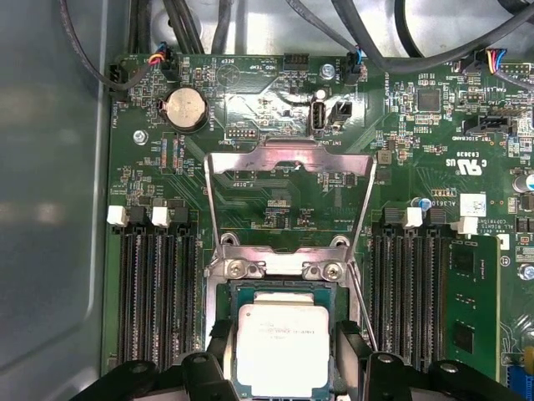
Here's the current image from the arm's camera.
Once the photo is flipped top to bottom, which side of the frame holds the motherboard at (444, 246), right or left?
right

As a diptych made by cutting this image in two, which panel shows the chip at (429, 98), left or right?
right

